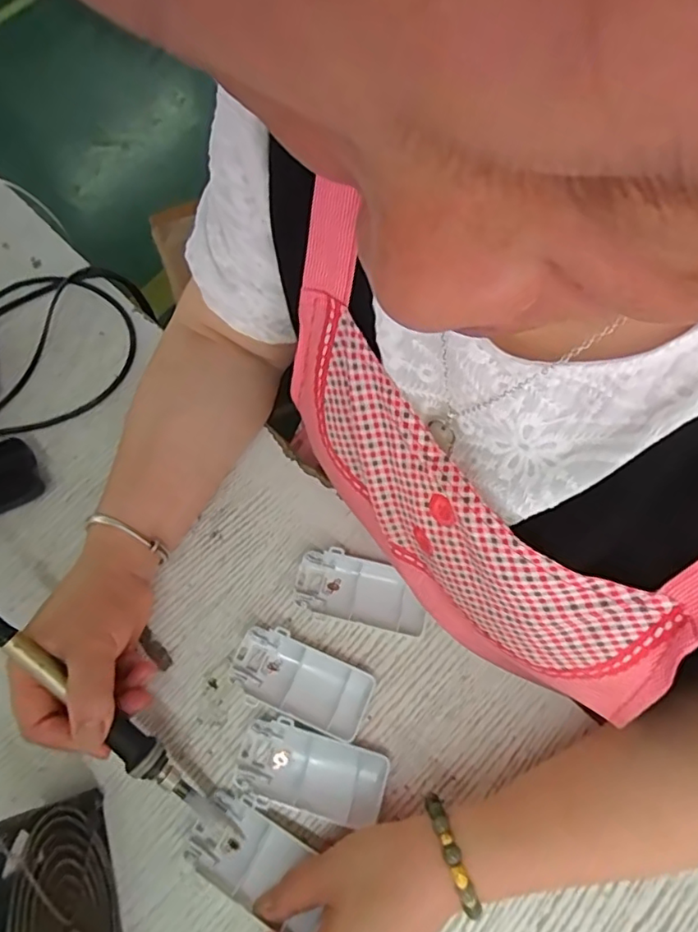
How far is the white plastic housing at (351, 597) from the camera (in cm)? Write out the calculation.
Edges: (295, 575), (424, 609)
Physical size ~ 9.6 cm
Apparent size = sqrt((424 - 295)**2 + (609 - 575)**2) = 133 px
Focal length ~ 570 px
Depth = focal length * physical size / apparent size = 570 * 9.6 / 133 = 41.1 cm
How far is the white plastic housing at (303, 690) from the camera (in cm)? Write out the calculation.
Edges: (237, 647), (365, 714)
Physical size ~ 9.8 cm
Apparent size = sqrt((365 - 237)**2 + (714 - 647)**2) = 144 px
Depth = focal length * physical size / apparent size = 570 * 9.8 / 144 = 38.8 cm
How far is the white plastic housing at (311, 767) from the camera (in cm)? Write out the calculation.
Edges: (241, 746), (383, 796)
Physical size ~ 9.7 cm
Apparent size = sqrt((383 - 241)**2 + (796 - 746)**2) = 151 px
Depth = focal length * physical size / apparent size = 570 * 9.7 / 151 = 36.6 cm
